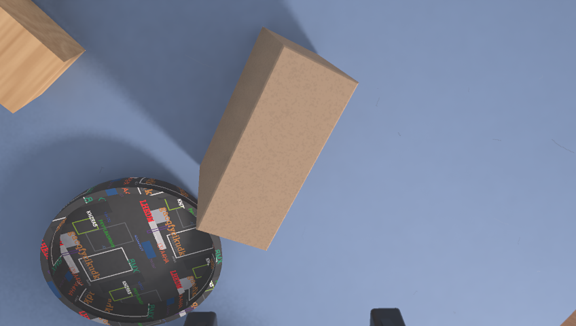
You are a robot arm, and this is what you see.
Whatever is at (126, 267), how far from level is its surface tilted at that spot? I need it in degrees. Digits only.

0

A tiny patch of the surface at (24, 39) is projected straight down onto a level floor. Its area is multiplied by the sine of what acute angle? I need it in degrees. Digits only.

90

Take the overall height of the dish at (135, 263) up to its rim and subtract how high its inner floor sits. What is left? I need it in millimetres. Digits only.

19

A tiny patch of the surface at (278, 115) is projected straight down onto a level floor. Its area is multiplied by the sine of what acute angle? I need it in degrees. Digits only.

90

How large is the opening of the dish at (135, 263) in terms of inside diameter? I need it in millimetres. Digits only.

120

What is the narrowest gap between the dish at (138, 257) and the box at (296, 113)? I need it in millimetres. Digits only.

19

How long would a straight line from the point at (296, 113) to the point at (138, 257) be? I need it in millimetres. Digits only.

197

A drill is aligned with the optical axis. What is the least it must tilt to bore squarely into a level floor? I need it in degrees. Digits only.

26

